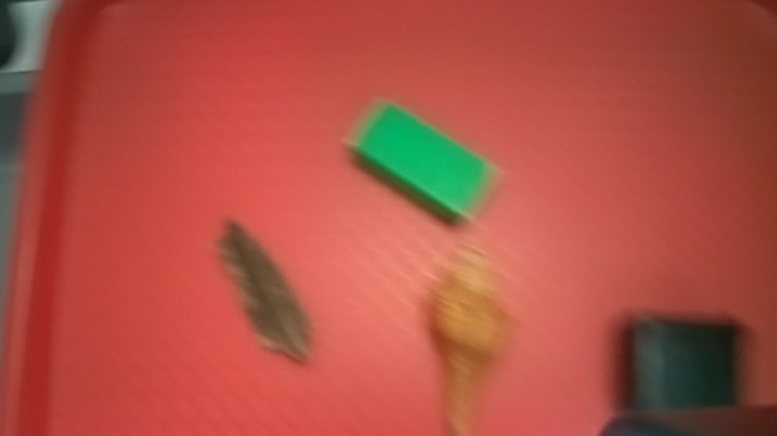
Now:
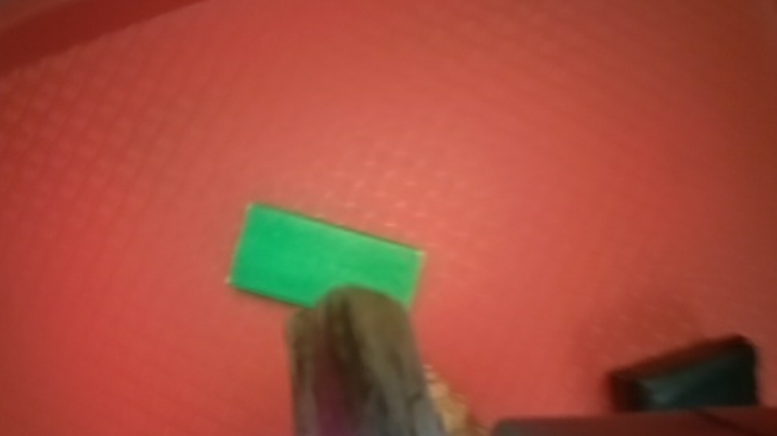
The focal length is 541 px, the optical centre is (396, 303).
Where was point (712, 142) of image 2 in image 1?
[741, 182]
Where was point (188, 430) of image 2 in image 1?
[281, 249]
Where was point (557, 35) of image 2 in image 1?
[640, 74]
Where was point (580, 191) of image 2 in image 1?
[629, 181]
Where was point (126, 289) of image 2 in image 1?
[279, 138]
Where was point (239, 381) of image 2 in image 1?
[332, 227]
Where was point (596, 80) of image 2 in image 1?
[661, 112]
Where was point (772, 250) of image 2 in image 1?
[775, 278]
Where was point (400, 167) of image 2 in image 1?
[501, 122]
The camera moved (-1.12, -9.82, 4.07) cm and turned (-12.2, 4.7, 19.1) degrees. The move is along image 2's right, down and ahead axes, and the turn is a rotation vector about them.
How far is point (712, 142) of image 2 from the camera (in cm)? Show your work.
In image 1: (741, 182)
Lens distortion: too large to triangulate
Estimated depth ≈ 20.2 cm
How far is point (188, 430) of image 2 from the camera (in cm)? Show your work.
In image 1: (281, 249)
Lens distortion: small
Without the rotation = (281, 249) rotated by (12.2, -4.7, -19.1) degrees = (197, 180)
Parallax in y = 180 − 430 = -250 px
Pixels from centre = 180 − 303 = -123 px
Depth = (focal length × move down − pixels from centre × move ahead) ÷ parallax = (541 × (-9.82) − (-123) × 4.07) ÷ (-250) = (-5312.62 − (-500.61)) ÷ (-250) = -4812.01 ÷ (-250) = 19.2 cm
